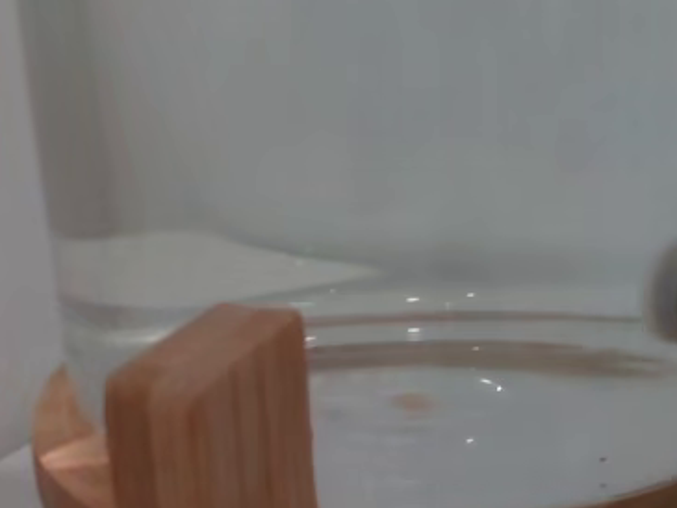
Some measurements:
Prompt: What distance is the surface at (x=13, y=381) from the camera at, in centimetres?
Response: The surface at (x=13, y=381) sits about 44.5 centimetres away.

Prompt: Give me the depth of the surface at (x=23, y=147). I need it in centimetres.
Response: Depth: 43.3 centimetres.

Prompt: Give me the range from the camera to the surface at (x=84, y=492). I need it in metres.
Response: About 0.200 metres.

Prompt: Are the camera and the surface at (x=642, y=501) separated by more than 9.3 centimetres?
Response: Yes.

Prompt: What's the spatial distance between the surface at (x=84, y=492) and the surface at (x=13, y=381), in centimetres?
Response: About 25.9 centimetres.

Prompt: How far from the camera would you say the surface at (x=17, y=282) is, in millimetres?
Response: That's 439 millimetres.

